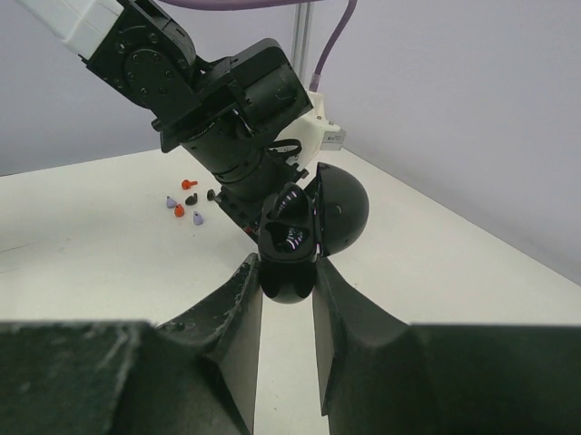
From where this photo was taken, how far away is the open charging case at (290, 238) in inches? 4.7 inches
Depth reading at the spot at pixel (60, 270) in inches? 16.8 inches
Is the spot at pixel (378, 86) nearer the camera than the spot at pixel (231, 241), or is it the reverse? The spot at pixel (231, 241)
Out of the spot at pixel (516, 313) and the spot at pixel (256, 270), which one is the farther away? The spot at pixel (516, 313)
Tell me how far into the scene the spot at pixel (479, 284) sits, measured from the camera. Report lengths in inches. 19.3 inches
how far away is the spot at pixel (517, 198) from the camera in this shot
Report lengths in inches. 22.5 inches
